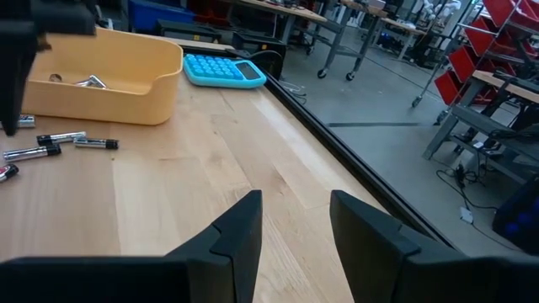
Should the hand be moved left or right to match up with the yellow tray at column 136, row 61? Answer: left
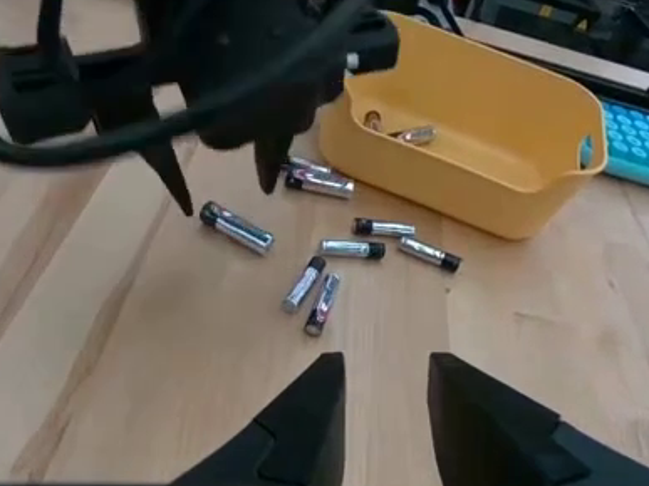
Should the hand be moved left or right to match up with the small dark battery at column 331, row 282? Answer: left
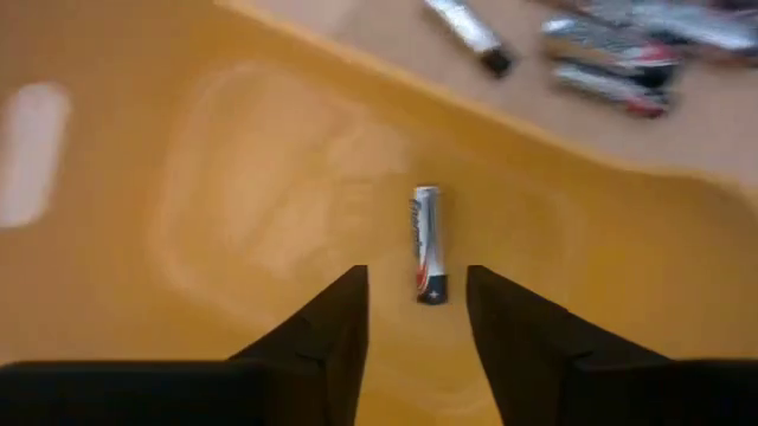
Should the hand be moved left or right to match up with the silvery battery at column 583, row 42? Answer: right
